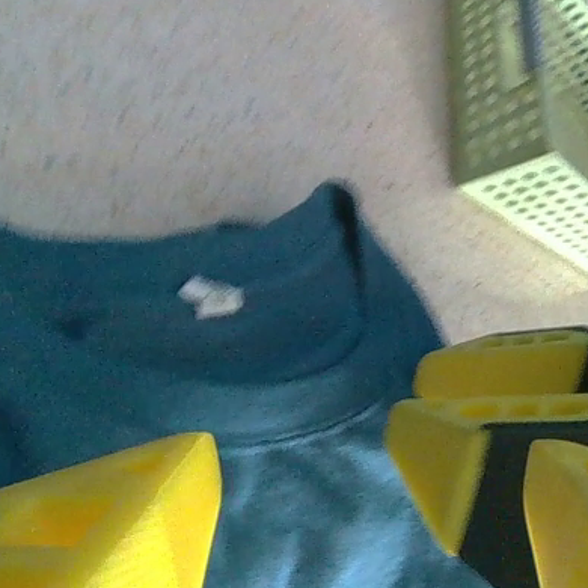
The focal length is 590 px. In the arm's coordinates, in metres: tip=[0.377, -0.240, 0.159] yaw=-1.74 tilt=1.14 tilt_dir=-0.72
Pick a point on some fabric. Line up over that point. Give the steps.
Fabric: at (39, 356)
Going straight down, the gripper lands at: (25, 484)
Gap right in the image ≈ -0.017 m (measured parallel to the ground, though from here the point appears right of the landing spot)
Gap up in the image ≈ 0.031 m
Image right, in the arm's axes = (cos(yaw), sin(yaw)) = (cos(-1.74), sin(-1.74)) = (-0.168, -0.986)
Image up, in the arm's axes = (-sin(yaw), cos(yaw)) = (0.986, -0.168)
Move = gap right × image right + gap up × image up = -0.017 × (-0.168, -0.986) + 0.031 × (0.986, -0.168) = (0.033, 0.012) m
Goal = tip + move = (0.377, -0.240) + (0.033, 0.012) = (0.410, -0.228) m
Distance to move = √(0.033² + 0.012²) = 0.035 m
Lined up to begin with (within 0.02 m)? 0.035 ≥ 0.02, so no
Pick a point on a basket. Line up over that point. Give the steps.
Basket: at (552, 165)
Going straight down, the gripper lands at: (25, 484)
Gap right in the image ≈ 0.244 m
Gap up in the image ≈ 0.198 m
Image right, in the arm's axes = (cos(yaw), sin(yaw)) = (cos(-1.74), sin(-1.74)) = (-0.168, -0.986)
Image up, in the arm's axes = (-sin(yaw), cos(yaw)) = (0.986, -0.168)
Move = gap right × image right + gap up × image up = 0.244 × (-0.168, -0.986) + 0.198 × (0.986, -0.168) = (0.154, -0.274) m
Goal = tip + move = (0.377, -0.240) + (0.154, -0.274) = (0.531, -0.514) m
Distance to move = √(0.154² + (-0.274)²) = 0.314 m
Lined up to begin with (within 0.02 m)? 0.314 ≥ 0.02, so no
